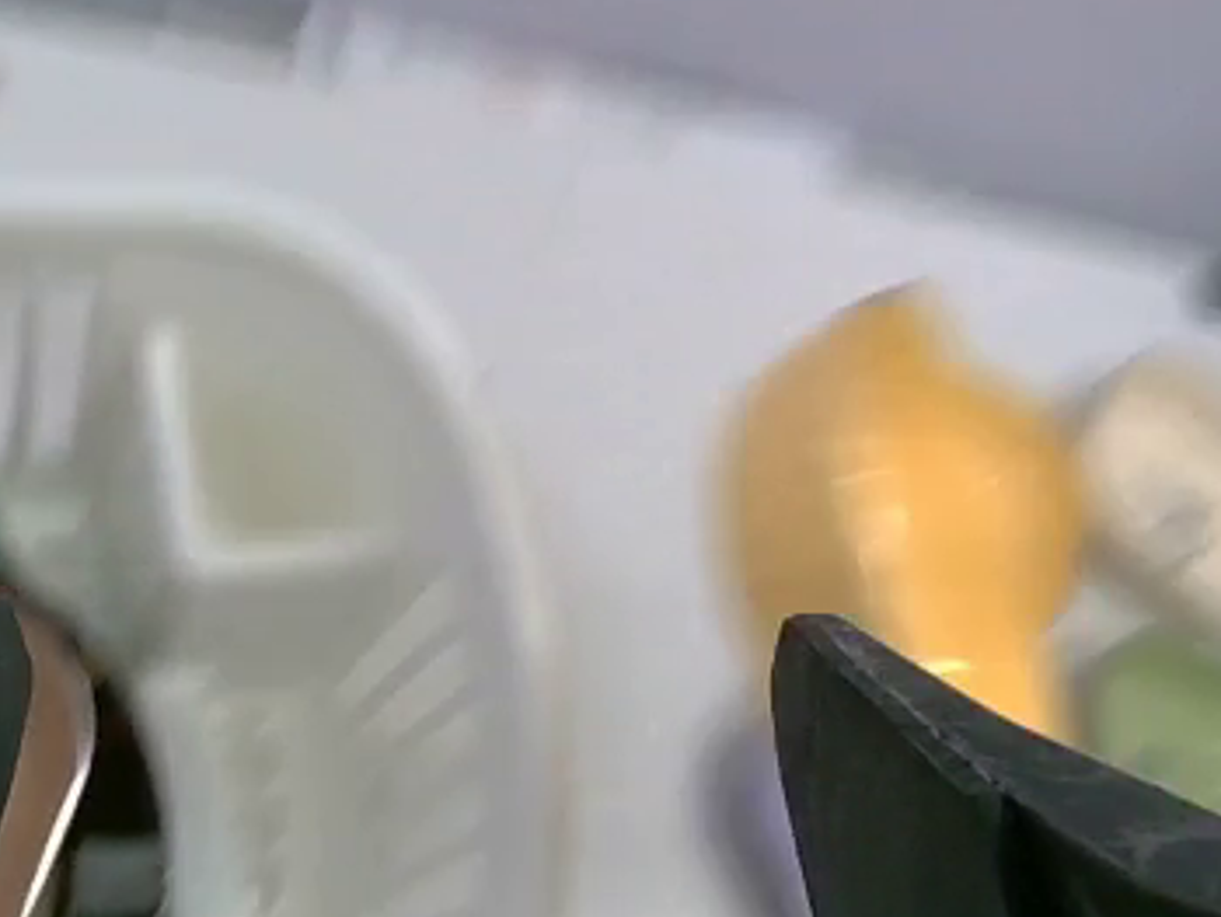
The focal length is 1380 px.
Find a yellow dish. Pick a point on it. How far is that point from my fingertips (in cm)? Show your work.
Where the fingertips would meet: at (391, 641), depth ≈ 14.9 cm
Yellow dish: at (905, 493), depth ≈ 23.8 cm
Forward = object depth - fingertip depth = 23.8 - 14.9 = 8.9 cm
Right of the fingertips ≈ 8.6 cm
Down from the fingertips ≈ -1.6 cm
Distance = sqrt(forward^2 + right^2 + down^2) = sqrt(8.9^2 + 8.6^2 + (-1.6)^2) = 12.5 cm
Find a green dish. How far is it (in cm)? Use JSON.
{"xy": [1201, 720], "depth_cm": 66.0}
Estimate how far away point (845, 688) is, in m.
0.121
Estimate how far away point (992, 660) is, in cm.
23.1
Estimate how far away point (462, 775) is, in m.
0.413
